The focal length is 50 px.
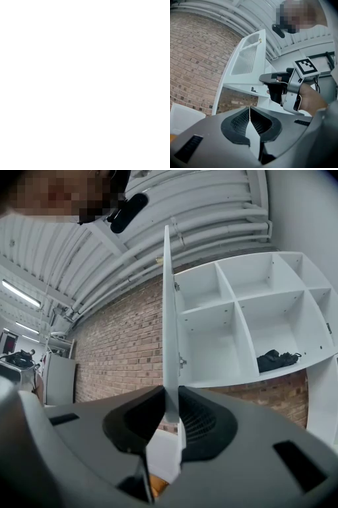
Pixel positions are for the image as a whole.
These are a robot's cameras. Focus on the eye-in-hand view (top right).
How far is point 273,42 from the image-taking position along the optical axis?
100.1cm

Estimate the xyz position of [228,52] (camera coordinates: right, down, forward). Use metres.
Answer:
(-0.412, -0.528, 0.669)

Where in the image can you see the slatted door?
(247, 55)

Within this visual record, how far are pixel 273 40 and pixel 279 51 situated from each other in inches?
18.69

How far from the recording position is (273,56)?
4.797 ft

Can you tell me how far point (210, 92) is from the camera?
475mm

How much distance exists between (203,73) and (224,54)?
412 millimetres

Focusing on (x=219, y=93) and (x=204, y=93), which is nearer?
(x=219, y=93)

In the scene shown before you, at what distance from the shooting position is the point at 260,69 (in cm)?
21.5

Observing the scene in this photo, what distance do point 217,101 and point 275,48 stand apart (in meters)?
1.628

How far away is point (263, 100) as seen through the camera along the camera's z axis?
836 mm

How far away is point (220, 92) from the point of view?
0.316 m

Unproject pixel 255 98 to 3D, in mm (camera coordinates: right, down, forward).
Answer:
(40, 313, 1015)

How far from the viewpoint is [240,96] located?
30.24 inches

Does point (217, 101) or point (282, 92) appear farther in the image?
point (217, 101)

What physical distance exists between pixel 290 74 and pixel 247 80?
0.561 feet

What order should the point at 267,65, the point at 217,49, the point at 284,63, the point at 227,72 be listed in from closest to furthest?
the point at 227,72
the point at 217,49
the point at 267,65
the point at 284,63

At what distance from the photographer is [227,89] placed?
62.9cm
